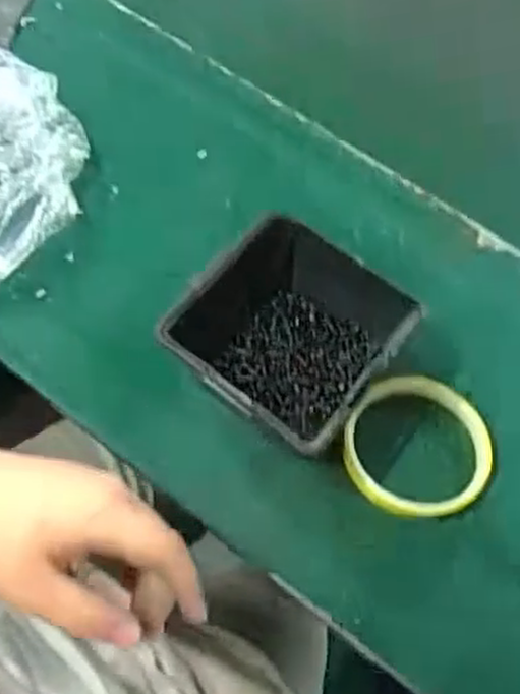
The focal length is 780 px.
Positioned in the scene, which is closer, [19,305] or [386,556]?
[386,556]

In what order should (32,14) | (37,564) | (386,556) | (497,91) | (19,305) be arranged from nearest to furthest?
1. (37,564)
2. (386,556)
3. (19,305)
4. (32,14)
5. (497,91)

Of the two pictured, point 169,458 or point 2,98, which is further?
point 2,98

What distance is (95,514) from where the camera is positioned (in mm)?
384

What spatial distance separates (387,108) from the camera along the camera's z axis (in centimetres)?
95.2

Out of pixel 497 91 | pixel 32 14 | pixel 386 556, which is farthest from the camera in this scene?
pixel 497 91

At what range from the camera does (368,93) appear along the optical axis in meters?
0.942

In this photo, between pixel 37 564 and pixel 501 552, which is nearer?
pixel 37 564

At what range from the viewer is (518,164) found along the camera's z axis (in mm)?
960

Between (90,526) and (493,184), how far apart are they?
76.7 cm

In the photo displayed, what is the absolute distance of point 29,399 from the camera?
50.1 cm

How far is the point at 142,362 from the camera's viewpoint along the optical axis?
49.2 cm

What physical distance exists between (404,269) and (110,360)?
21.8 cm

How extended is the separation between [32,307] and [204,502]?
0.176 m

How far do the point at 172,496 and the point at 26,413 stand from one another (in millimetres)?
115

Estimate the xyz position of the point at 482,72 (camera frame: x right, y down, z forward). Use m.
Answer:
(0.248, -0.306, 0.897)

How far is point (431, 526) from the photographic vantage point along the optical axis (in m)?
0.483

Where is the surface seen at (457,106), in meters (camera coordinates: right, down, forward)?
(0.228, -0.279, 0.929)

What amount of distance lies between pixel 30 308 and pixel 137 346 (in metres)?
0.080

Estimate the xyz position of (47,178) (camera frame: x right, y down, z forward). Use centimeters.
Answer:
(-14.7, -11.6, 53.3)

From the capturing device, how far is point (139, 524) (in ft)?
1.265

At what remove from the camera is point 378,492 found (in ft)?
1.529

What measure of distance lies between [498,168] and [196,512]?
2.225 feet
